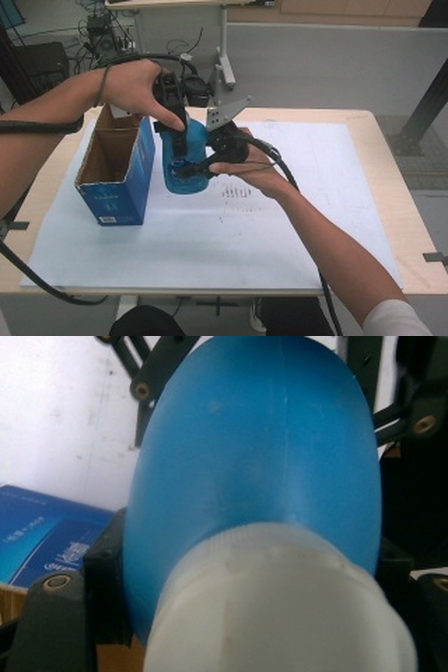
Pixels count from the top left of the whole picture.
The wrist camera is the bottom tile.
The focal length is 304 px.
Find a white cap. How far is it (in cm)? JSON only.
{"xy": [282, 609], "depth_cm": 5.5}
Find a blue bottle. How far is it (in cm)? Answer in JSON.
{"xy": [254, 450], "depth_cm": 7.7}
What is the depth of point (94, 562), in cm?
9.0
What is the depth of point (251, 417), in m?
0.078
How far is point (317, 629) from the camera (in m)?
0.054
